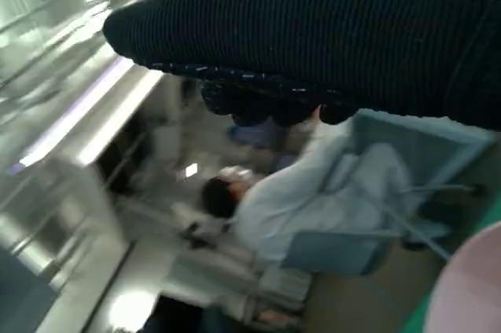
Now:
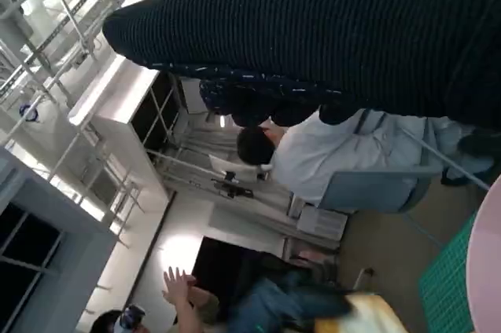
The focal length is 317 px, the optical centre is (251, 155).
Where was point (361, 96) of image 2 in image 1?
on the gripper
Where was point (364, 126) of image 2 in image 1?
[329, 185]
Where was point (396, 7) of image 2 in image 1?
on the gripper
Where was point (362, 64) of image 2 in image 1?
on the gripper
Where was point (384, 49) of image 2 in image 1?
on the gripper
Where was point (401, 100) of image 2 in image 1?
on the gripper
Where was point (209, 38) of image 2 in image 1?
on the gripper
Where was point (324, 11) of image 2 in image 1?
on the gripper
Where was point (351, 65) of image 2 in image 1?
on the gripper
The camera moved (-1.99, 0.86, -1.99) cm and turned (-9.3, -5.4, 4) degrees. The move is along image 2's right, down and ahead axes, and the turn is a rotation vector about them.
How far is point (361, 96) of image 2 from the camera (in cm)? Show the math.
Same point in image 1: it moves with the camera, so can't triangulate
Estimated depth ≈ 7.3 cm
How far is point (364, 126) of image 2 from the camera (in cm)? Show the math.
Same point in image 1: (329, 185)
Lens distortion: small
Without the rotation = (329, 185) rotated by (9.3, 5.4, -4) degrees = (362, 127)
Disparity in x = 362 - 364 = -2 px, too small to triangulate
Estimated depth ≈ 115.5 cm
